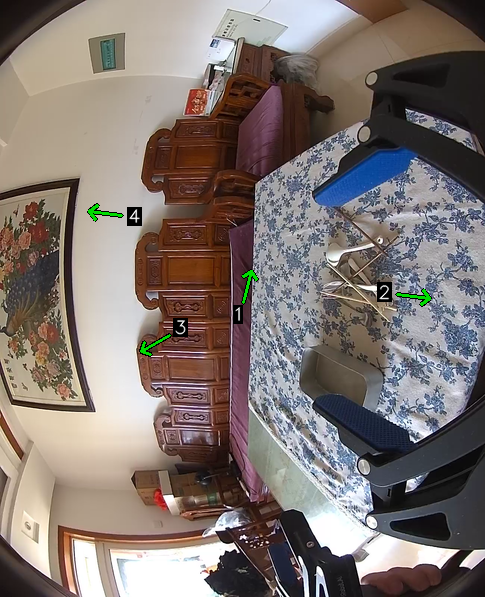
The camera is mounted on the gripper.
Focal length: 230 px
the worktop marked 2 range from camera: 1.0 feet
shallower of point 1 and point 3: point 1
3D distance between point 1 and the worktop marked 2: 3.2 feet
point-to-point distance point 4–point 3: 3.5 feet
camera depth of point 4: 4.0 feet
